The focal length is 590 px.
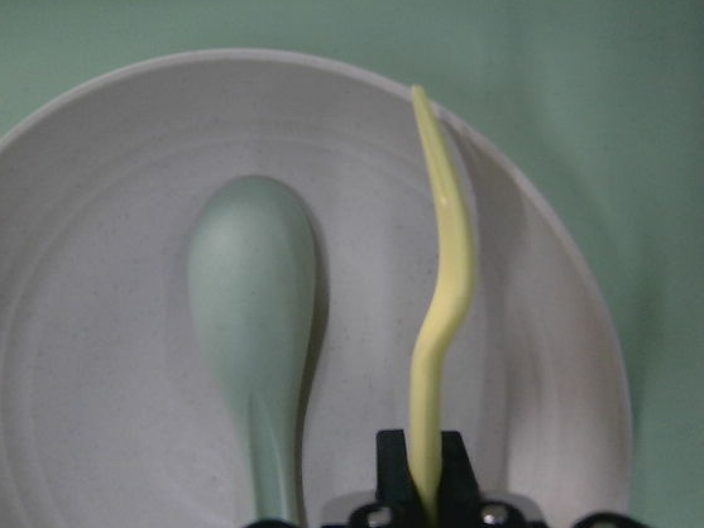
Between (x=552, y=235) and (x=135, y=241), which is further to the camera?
(x=135, y=241)

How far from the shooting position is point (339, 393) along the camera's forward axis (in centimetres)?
17.0

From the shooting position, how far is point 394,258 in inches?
6.51

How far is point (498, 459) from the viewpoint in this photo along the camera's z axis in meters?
0.17

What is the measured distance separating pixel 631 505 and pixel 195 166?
0.525 feet

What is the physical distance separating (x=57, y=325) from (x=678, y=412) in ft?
0.60

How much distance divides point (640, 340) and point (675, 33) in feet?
0.29

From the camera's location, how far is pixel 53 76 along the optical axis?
0.599 feet

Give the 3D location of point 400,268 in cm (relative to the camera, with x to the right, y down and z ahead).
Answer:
(1.4, 0.1, 16.6)

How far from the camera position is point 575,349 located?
14.8 cm

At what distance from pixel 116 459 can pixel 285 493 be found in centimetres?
5.4

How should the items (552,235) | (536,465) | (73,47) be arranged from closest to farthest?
(552,235) < (536,465) < (73,47)

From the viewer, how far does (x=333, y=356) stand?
16.9 cm

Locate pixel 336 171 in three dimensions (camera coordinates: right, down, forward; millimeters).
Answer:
(-4, -26, 163)

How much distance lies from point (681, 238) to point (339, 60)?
0.11 m

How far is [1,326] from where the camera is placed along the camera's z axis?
0.18 m

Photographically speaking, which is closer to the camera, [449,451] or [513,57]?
[449,451]

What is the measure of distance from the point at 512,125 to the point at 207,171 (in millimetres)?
88

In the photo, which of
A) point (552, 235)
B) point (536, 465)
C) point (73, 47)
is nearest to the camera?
point (552, 235)

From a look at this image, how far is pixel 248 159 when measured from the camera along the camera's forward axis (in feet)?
0.55

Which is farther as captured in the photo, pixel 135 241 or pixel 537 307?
pixel 135 241

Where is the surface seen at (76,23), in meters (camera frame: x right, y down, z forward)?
(-0.084, -0.073, 0.181)

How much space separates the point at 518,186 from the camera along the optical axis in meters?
0.14
